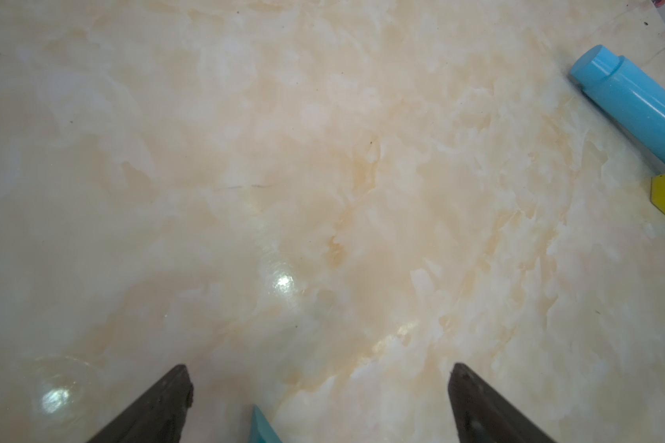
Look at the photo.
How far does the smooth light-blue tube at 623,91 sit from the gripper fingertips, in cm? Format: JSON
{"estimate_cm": 33.4}
